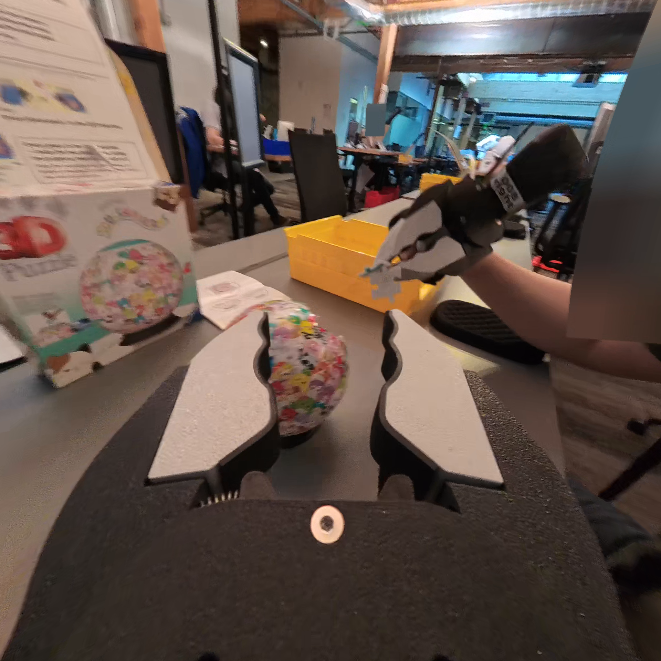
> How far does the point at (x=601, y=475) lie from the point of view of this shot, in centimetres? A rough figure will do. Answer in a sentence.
The point at (x=601, y=475) has a depth from the camera of 107 cm.
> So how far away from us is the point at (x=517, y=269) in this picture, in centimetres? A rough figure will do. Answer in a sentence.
The distance from the camera to the point at (x=517, y=269) is 38 cm.
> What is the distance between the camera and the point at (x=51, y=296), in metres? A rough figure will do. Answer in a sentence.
The distance between the lens and the point at (x=51, y=296) is 0.27 m.
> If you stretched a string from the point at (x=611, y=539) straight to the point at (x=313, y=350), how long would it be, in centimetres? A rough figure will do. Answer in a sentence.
Measured in 3D, the distance from the point at (x=611, y=539) to the point at (x=313, y=350) is 40 cm.
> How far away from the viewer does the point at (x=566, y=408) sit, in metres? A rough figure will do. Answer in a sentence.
The point at (x=566, y=408) lies at roughly 1.35 m from the camera.
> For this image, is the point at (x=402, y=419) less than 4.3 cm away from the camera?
No
